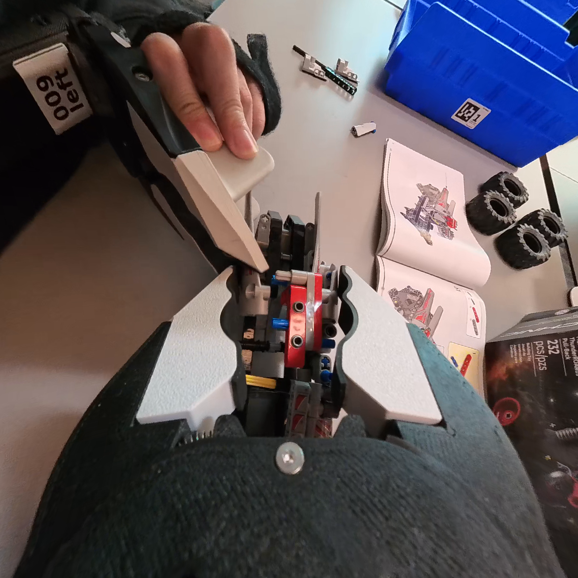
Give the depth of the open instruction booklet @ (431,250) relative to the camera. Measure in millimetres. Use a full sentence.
In camera coordinates, the open instruction booklet @ (431,250) has a depth of 255 mm.
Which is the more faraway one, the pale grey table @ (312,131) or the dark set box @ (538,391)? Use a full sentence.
Of the pale grey table @ (312,131) and the dark set box @ (538,391), the one farther from the camera is the pale grey table.
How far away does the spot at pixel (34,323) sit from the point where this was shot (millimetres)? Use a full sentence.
The spot at pixel (34,323) sits 161 mm from the camera.
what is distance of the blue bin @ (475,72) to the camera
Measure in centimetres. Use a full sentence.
In this image, the depth of the blue bin @ (475,72) is roughly 31.7 cm.
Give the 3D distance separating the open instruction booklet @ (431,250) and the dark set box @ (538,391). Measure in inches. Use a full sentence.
Going straight from the open instruction booklet @ (431,250) to the dark set box @ (538,391) covers 5.8 in.
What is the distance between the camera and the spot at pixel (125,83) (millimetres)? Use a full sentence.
Looking through the camera, the spot at pixel (125,83) is about 106 mm away.
